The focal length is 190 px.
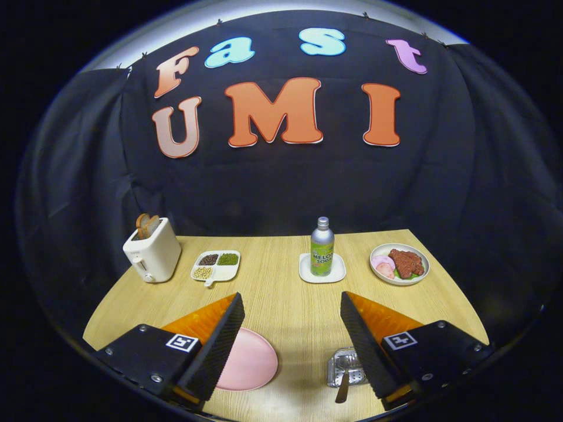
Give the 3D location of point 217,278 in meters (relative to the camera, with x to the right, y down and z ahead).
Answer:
(-0.186, 0.220, 0.500)

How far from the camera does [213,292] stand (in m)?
0.464

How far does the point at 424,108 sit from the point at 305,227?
0.796 m

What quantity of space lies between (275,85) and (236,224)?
27.19 inches

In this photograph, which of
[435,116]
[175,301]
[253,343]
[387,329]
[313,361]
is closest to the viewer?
[387,329]

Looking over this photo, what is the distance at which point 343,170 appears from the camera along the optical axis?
0.683m

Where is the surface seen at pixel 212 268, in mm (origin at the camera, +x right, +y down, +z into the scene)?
(-217, 199, 542)

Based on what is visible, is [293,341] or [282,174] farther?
[282,174]

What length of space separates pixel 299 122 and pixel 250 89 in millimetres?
243

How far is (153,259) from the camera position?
0.445 metres

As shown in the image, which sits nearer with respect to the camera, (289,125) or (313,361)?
(313,361)

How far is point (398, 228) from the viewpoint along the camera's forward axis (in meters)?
0.768

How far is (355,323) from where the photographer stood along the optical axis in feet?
0.302

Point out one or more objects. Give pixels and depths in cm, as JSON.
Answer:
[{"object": "worktop", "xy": [288, 305], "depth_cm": 41.7}]

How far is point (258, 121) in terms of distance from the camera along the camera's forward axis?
62.8 centimetres

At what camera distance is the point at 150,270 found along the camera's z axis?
447mm

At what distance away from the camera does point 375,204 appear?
729 mm

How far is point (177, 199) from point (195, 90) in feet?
1.933
